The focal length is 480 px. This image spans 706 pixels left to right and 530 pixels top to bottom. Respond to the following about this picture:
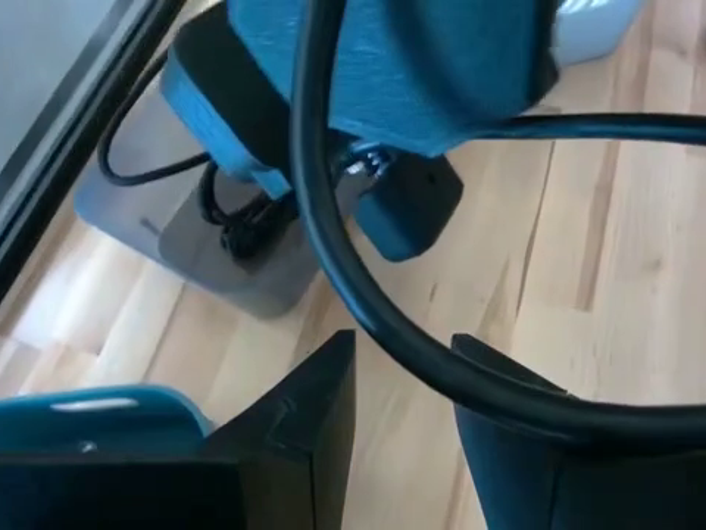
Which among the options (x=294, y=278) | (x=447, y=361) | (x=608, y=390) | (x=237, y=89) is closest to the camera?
(x=447, y=361)

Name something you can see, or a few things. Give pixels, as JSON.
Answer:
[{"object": "thick black cable", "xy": [328, 251]}]

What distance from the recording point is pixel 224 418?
0.30 metres

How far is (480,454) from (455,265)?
0.25 m

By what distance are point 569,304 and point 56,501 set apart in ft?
1.02

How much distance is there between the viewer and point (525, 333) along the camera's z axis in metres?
0.30

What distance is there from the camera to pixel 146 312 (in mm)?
342

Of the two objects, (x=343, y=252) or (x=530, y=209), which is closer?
(x=343, y=252)

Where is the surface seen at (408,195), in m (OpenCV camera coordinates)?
(0.023, -0.030, 0.202)

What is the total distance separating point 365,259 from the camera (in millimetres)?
336

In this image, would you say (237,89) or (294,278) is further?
(294,278)

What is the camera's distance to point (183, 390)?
1.037ft

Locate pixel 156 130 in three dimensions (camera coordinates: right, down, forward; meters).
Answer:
(-0.166, -0.114, 0.405)

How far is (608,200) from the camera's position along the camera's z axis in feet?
1.07

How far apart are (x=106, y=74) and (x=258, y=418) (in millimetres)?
461

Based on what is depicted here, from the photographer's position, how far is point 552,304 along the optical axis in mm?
305

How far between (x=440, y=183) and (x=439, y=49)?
0.13 m

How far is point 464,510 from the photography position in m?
0.27
